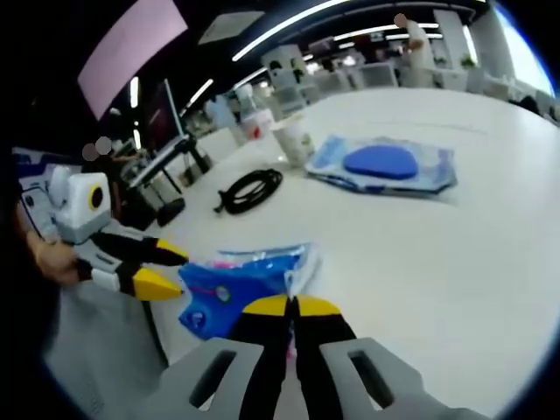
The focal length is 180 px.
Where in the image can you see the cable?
(249, 190)

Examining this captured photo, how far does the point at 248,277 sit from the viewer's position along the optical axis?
0.145 metres

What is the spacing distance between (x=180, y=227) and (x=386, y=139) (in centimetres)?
42.7

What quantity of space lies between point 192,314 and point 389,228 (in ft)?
0.697

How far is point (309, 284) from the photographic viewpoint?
151 millimetres

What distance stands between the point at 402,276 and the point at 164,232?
0.460m

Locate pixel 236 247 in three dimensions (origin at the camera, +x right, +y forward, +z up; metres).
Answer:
(-0.066, 0.226, -0.042)

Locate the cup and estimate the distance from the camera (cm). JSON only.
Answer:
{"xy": [296, 140], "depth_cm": 28.6}

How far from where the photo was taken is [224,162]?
0.579 meters

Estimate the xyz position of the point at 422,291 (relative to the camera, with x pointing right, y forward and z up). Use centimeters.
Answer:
(10.0, 10.4, -5.9)

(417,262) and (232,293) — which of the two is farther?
(232,293)

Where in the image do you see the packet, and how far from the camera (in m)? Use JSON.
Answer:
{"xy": [232, 284], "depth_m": 0.146}

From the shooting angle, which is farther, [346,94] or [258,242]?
[346,94]

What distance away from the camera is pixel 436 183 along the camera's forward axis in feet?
0.503

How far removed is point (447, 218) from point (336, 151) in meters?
0.204

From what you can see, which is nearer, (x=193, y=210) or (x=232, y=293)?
(x=232, y=293)

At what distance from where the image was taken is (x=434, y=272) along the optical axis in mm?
108

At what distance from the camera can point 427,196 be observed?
0.164 m

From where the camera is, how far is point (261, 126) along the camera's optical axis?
1.078 feet

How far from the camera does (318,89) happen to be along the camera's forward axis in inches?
96.11
